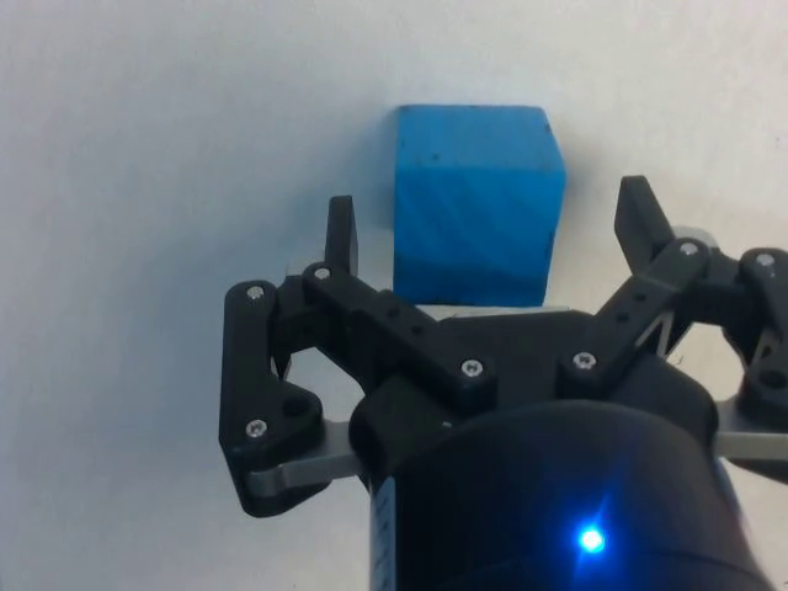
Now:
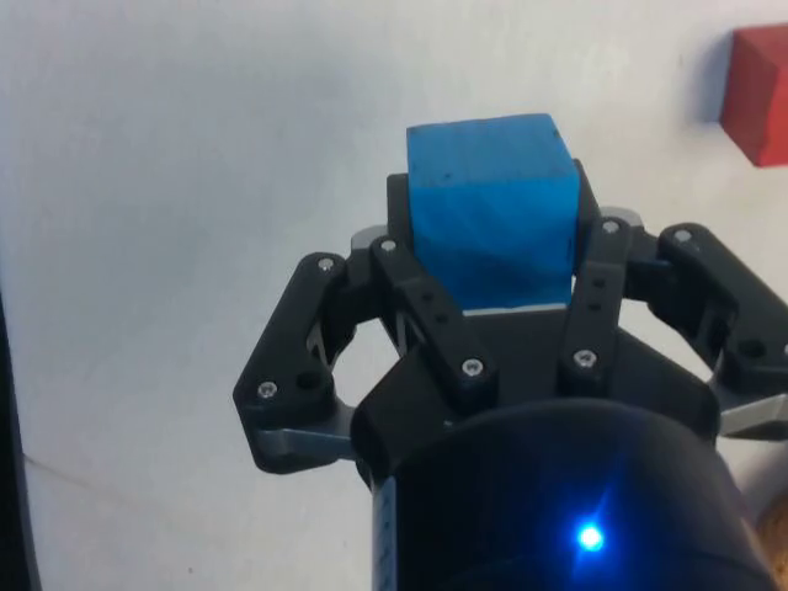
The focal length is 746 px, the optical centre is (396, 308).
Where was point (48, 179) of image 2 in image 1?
[38, 352]
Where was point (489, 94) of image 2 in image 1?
[586, 285]
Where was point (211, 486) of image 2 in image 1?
out of view
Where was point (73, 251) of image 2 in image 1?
[64, 428]
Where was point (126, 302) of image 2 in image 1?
[124, 482]
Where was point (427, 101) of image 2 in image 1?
hidden
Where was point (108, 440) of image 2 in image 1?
out of view
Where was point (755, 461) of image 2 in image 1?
out of view
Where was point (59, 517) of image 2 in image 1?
out of view
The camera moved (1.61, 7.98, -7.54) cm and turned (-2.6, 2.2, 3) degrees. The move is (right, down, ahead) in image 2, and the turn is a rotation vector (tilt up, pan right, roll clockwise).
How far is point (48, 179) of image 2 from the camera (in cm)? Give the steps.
Match in image 1: (38, 352)
Lens distortion: small
With the camera's turn undone = (38, 352) rotated by (2.6, -2.2, -3) degrees = (5, 338)
Disparity in y = 338 - 179 = 159 px
Pixels from centre = 338 - 308 = 30 px
Depth = (focal length * move down - pixels from centre * move ahead) / disparity = (746 * 7.98 - 30 * (-7.54)) / 159 = (5953.08 - (-226.2)) / 159 = 6179.28 / 159 = 38.9 cm
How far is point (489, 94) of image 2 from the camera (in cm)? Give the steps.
Match in image 1: (586, 285)
Lens distortion: small
With the camera's turn undone = (586, 285) rotated by (2.6, -2.2, -3) degrees = (554, 242)
Disparity in y = 242 - 94 = 148 px
Pixels from centre = 242 - 308 = -66 px
Depth = (focal length * move down - pixels from centre * move ahead) / disparity = (746 * 7.98 - (-66) * (-7.54)) / 148 = (5953.08 - 497.64) / 148 = 5455.44 / 148 = 36.9 cm
